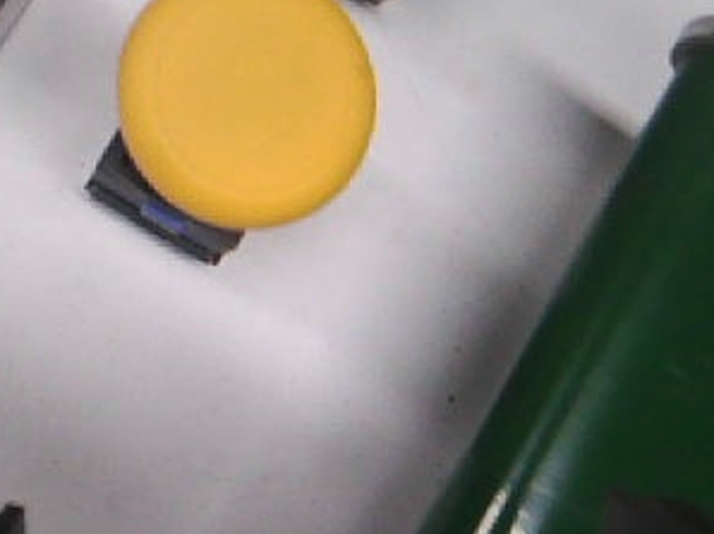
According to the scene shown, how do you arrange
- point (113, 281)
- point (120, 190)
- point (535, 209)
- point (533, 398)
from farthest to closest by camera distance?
point (535, 209) > point (113, 281) > point (120, 190) > point (533, 398)

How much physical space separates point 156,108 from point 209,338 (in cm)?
8.4

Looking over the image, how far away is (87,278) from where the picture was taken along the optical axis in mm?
236

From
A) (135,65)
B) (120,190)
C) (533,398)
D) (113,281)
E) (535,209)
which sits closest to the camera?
(135,65)

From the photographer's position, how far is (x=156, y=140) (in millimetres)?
167

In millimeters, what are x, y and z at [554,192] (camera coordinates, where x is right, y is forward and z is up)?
(44, 263, 16)

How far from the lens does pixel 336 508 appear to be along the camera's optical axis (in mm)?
247

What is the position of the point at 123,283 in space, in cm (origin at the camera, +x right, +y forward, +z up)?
(-4.8, 23.8, -0.3)

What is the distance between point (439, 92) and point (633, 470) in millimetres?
102

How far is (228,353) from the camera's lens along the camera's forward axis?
243mm

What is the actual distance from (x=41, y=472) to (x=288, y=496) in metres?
0.05

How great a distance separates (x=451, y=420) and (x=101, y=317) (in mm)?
78

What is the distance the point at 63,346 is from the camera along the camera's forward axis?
234 millimetres

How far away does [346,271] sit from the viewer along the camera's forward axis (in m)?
0.25

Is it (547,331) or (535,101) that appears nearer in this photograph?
(547,331)

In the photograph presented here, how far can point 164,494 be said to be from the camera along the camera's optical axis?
0.781ft

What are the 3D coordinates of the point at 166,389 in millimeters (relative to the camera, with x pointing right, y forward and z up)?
(-39, 239, -25)

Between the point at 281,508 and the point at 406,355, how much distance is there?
0.04 meters

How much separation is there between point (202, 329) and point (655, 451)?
0.10m

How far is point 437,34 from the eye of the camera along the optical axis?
10.15 inches

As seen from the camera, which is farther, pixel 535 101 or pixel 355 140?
pixel 535 101

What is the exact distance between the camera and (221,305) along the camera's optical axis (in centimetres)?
24.3

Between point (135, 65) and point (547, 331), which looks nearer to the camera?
point (135, 65)
